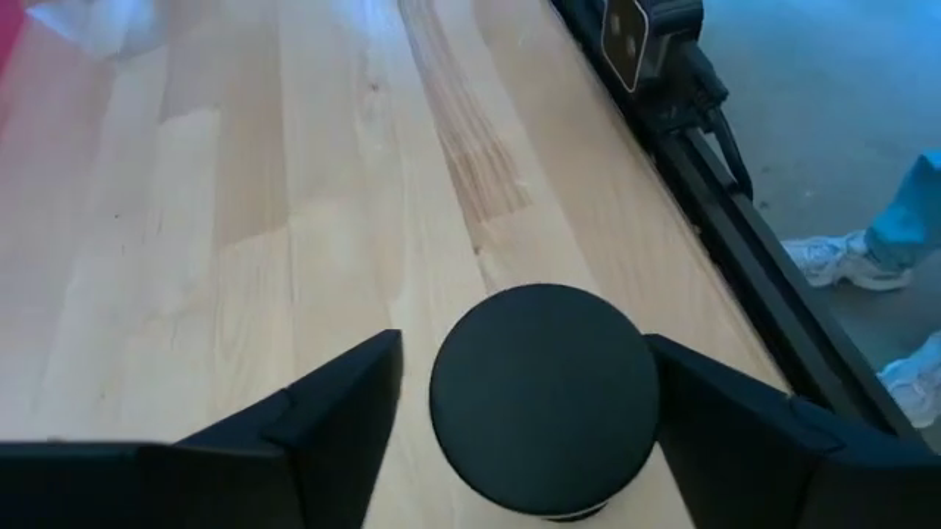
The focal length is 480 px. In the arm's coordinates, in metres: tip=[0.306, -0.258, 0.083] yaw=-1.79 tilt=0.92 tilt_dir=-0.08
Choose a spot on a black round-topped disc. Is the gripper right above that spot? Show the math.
Black round-topped disc: pixel (543, 397)
Spot straight below the gripper: (518, 352)
Offset right in the picture: about 0.005 m
Offset up in the picture: about -0.014 m
Picture right, in the arm's axes = (cos(yaw), sin(yaw)) = (cos(-1.79), sin(-1.79)) = (-0.217, -0.976)
Picture up, in the arm's axes = (-sin(yaw), cos(yaw)) = (0.976, -0.217)
Move = offset right * picture right + offset up * picture up = 0.005 * (-0.217, -0.976) + (-0.014) * (0.976, -0.217) = (-0.015, -0.002) m
Target = tip + move = (0.306, -0.258) + (-0.015, -0.002) = (0.291, -0.260) m
Length of the move = sqrt((-0.015)^2 + (-0.002)^2) = 0.015 m
Lined up (within 0.02 m)? 0.015 < 0.02, so yes
